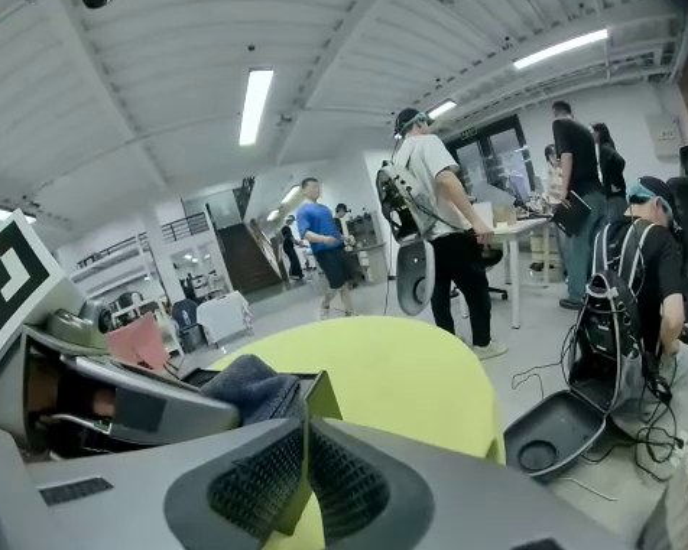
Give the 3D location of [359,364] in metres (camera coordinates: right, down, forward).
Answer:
(0.033, 0.171, 0.401)

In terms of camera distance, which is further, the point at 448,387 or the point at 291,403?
the point at 448,387

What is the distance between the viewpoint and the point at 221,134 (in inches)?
105.68

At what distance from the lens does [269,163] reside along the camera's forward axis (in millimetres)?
3959

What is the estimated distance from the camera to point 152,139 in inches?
77.67

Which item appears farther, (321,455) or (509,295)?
(509,295)

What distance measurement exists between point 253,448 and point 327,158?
5.231 metres

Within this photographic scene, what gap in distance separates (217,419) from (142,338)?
2644 mm

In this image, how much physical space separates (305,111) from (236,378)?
352.4 cm

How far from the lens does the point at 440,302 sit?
140.0 centimetres

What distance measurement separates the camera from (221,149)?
303.3cm

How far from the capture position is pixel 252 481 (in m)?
0.054

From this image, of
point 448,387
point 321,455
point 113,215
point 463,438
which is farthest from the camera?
point 113,215

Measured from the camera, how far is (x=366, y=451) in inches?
2.61

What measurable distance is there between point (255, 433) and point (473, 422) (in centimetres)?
26.6

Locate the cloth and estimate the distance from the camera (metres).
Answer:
(249, 384), 0.134 metres

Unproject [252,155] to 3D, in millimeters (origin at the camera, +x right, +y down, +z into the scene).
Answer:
(-1586, -2256, 3617)

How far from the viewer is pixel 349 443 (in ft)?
0.235
